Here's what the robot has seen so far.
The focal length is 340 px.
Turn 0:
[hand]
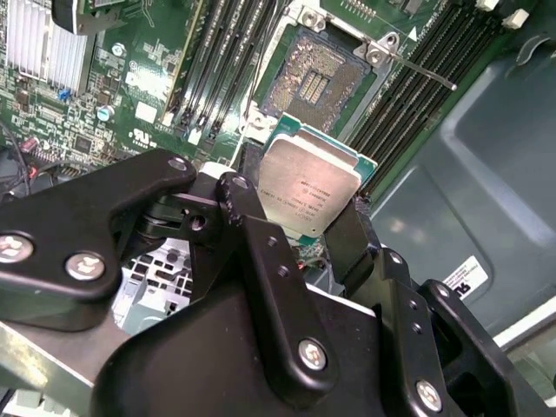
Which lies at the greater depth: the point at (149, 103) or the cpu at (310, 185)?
point at (149, 103)
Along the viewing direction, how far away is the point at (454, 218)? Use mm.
195
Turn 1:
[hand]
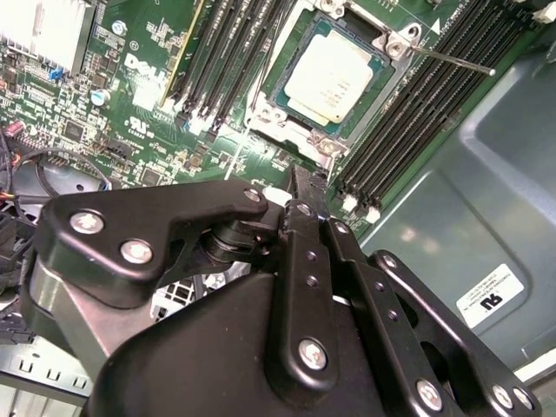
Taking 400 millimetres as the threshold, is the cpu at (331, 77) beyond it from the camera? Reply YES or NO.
NO
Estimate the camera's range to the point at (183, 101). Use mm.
210
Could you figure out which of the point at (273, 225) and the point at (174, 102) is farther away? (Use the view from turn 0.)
point at (174, 102)
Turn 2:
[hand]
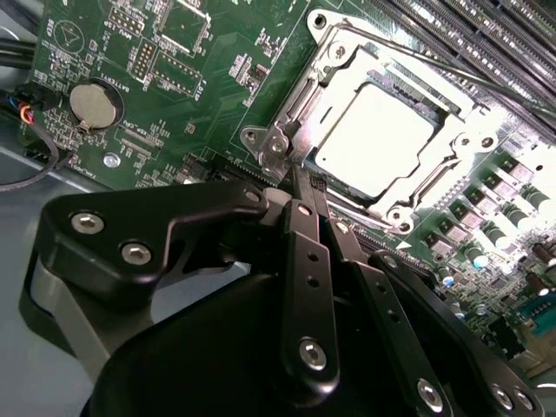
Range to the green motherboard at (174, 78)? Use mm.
148
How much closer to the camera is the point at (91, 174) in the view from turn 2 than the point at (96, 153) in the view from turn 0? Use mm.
84
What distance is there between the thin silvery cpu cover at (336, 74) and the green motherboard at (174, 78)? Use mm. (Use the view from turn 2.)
69
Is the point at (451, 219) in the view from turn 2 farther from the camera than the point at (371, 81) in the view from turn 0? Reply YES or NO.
NO
